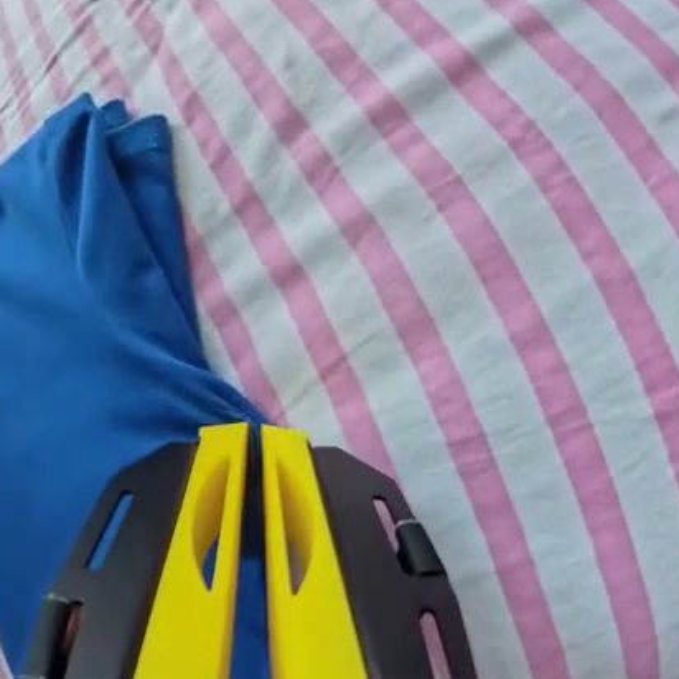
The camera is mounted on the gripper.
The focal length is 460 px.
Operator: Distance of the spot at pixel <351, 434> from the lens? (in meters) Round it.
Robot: 0.23 m
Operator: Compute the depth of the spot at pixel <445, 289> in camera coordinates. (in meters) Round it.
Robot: 0.22 m
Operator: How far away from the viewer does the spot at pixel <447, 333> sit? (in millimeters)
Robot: 223 mm
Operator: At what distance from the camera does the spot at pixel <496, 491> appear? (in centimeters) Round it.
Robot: 21 cm
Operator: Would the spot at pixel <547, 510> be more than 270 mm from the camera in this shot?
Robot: No
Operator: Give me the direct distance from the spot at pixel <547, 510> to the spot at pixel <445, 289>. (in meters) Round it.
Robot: 0.11 m
